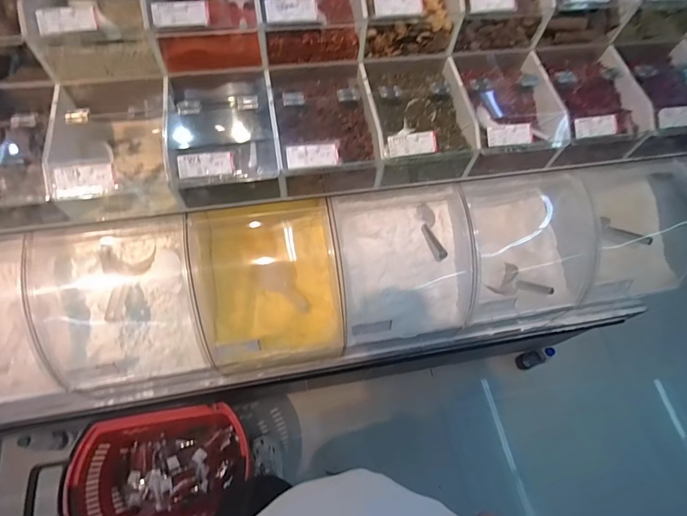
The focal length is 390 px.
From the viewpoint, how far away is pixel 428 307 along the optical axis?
0.957m

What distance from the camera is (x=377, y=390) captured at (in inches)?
68.24

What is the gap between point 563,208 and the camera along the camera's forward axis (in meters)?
0.957

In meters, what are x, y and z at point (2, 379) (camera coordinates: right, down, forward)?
(-0.701, 0.250, 0.810)

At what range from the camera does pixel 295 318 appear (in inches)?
39.59

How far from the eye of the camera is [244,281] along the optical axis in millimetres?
1007

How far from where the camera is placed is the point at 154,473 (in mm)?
1246

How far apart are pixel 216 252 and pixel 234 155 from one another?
39.0 cm

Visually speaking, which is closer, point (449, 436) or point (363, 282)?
point (363, 282)

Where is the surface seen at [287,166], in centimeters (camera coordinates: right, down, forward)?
(-10.3, -16.9, 73.0)

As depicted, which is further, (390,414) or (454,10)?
(390,414)

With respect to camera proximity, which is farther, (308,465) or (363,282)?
(308,465)

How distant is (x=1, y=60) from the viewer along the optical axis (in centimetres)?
69.1

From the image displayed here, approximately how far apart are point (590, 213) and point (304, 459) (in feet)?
4.234

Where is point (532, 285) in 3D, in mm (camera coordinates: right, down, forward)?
(502, 74, 1044)

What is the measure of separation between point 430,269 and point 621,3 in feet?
2.372

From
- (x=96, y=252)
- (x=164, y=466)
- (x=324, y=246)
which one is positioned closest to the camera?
(x=96, y=252)

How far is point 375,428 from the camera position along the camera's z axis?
66.75 inches

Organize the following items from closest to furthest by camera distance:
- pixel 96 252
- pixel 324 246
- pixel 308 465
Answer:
pixel 96 252 → pixel 324 246 → pixel 308 465

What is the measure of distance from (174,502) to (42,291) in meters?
0.804

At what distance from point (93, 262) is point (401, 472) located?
1462mm

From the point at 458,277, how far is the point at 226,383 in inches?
25.25

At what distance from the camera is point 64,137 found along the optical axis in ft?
2.351
